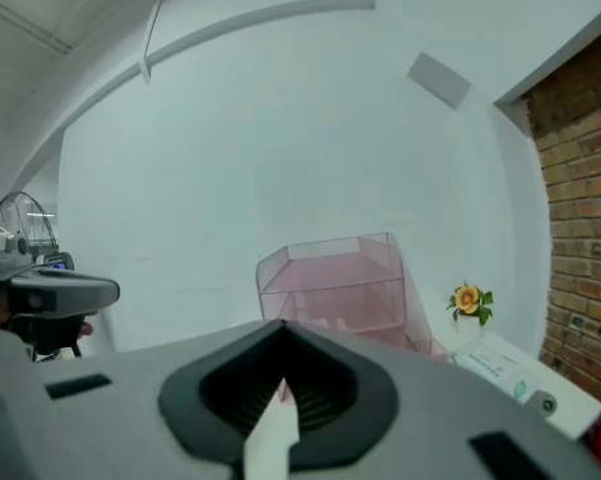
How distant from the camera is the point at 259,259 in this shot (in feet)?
2.24

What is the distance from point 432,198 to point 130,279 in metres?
1.33

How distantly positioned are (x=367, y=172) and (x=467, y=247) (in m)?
0.46

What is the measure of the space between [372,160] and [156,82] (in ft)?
3.65

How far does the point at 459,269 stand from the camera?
1.979 feet

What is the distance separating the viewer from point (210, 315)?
722mm

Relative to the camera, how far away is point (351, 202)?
634 millimetres

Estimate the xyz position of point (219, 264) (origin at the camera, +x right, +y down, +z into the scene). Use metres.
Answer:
(-0.304, 0.095, 0.701)

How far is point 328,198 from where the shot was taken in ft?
2.10

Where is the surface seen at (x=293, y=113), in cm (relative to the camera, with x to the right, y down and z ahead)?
(-2.3, -45.7, 63.1)

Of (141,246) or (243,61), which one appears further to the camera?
(141,246)

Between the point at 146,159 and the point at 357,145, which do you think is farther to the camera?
the point at 146,159

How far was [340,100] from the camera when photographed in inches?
24.00

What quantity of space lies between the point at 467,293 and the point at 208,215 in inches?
32.84

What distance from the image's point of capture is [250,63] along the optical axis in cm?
63.0

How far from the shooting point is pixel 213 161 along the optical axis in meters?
0.68

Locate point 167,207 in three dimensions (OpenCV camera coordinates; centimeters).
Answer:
(-55.4, -13.1, 71.1)

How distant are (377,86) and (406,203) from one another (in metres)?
0.45

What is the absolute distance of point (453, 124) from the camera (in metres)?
0.57

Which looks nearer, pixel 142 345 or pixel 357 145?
pixel 357 145

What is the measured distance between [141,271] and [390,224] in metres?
1.06
